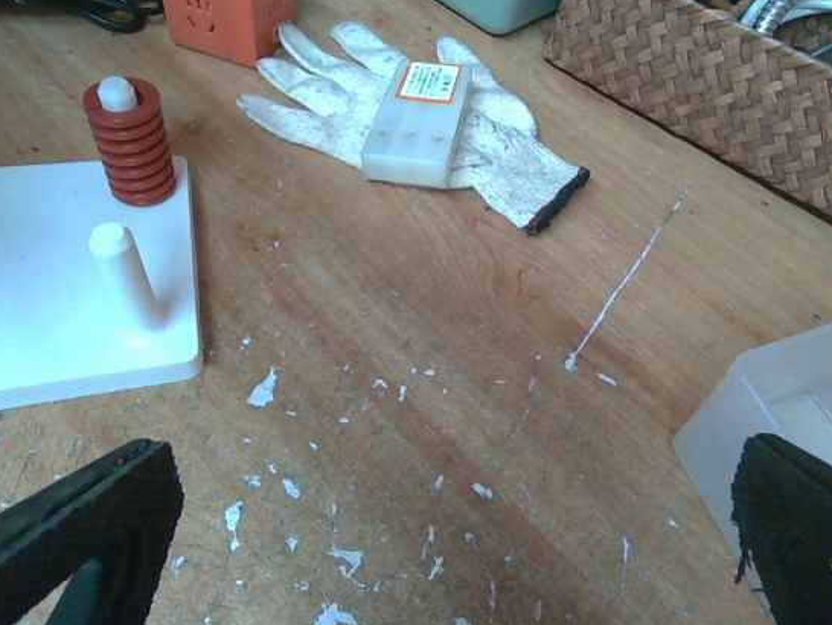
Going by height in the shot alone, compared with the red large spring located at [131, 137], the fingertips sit lower.
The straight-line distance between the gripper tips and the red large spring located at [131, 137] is 22.2 cm.
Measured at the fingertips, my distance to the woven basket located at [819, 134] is 35.5 cm.
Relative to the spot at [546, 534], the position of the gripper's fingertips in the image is higher.
